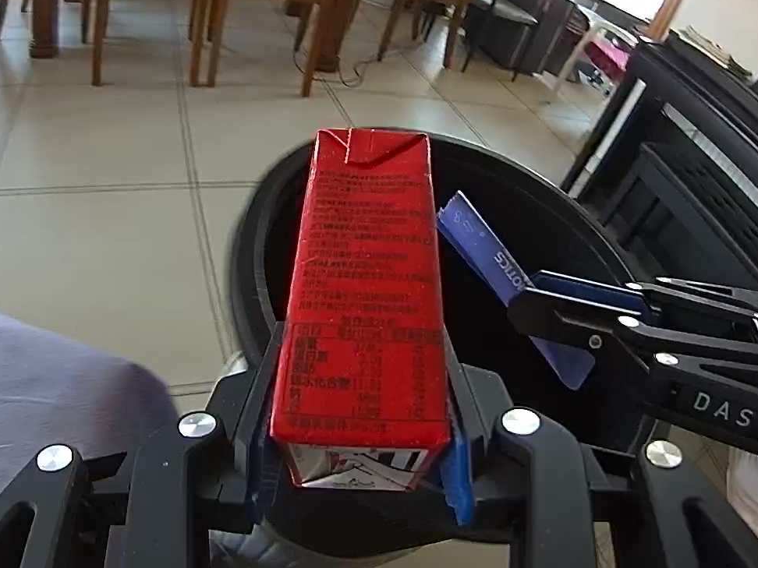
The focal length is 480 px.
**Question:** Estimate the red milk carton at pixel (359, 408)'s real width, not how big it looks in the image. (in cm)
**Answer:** Something like 3 centimeters.

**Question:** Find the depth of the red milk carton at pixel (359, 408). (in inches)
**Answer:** Approximately 3 inches.

